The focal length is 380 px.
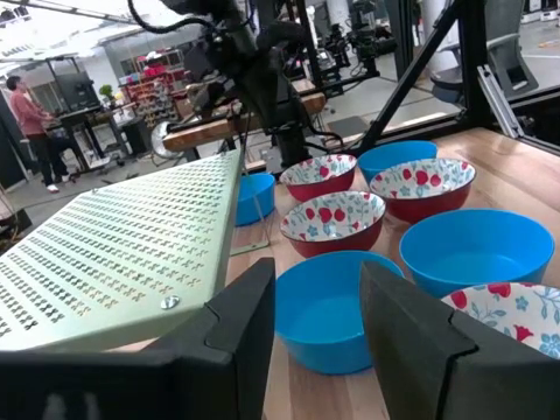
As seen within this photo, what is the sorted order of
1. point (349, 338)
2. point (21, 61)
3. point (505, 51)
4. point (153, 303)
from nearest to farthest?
point (153, 303)
point (349, 338)
point (505, 51)
point (21, 61)

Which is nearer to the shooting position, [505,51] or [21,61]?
[505,51]

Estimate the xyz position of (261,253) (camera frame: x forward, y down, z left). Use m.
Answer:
(0.517, 0.060, 0.024)

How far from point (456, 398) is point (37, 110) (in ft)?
12.991

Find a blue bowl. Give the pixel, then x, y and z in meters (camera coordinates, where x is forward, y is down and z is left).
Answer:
(321, 306), at (0.369, 0.094, -0.041)

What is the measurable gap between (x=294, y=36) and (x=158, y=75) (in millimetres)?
3352

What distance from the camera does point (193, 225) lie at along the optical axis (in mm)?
297

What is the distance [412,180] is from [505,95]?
36.4cm

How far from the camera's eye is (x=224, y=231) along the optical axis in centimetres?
26.9

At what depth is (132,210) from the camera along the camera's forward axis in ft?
1.235

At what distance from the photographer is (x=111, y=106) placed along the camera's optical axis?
3488 millimetres

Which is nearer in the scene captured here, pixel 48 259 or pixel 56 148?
pixel 48 259

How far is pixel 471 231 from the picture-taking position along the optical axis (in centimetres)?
36.9

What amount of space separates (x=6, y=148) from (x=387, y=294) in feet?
13.173

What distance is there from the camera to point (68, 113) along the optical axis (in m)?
3.357

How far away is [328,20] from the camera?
2684 millimetres

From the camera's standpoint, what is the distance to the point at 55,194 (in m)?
3.427

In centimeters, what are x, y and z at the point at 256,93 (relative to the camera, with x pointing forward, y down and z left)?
(52.0, -15.9, 3.2)
